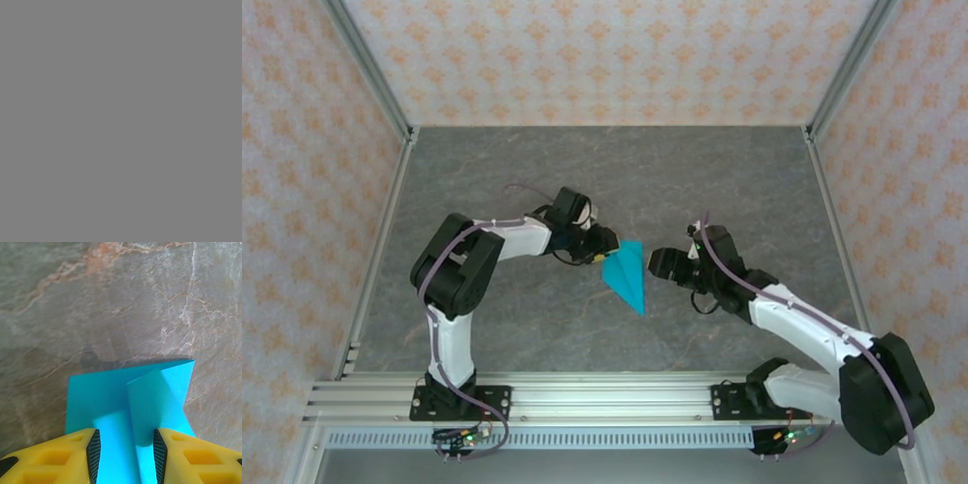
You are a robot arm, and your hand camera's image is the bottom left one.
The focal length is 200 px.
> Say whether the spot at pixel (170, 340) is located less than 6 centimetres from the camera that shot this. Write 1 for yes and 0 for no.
0
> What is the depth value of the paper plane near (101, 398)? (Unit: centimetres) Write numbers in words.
Nine centimetres.
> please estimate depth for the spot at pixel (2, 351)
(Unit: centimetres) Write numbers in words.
Six centimetres.
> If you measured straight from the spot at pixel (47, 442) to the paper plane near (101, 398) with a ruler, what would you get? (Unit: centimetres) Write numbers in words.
Three centimetres.
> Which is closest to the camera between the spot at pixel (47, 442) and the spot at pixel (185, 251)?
The spot at pixel (47, 442).
